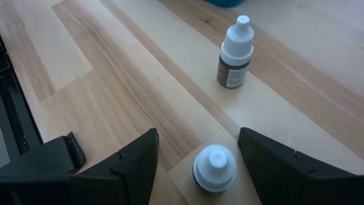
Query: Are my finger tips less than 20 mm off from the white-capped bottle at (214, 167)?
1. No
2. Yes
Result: 1
